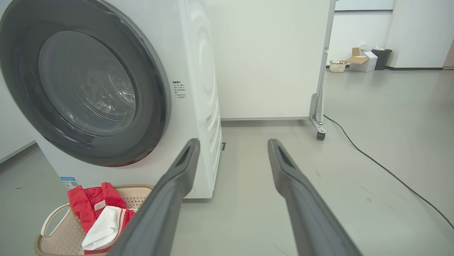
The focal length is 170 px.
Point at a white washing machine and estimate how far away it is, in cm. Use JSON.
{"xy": [108, 60], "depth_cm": 45.1}
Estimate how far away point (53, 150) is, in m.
0.630
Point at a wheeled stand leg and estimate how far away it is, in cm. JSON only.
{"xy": [314, 103], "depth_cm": 113.5}
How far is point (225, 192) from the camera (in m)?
0.767
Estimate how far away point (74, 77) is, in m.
0.507
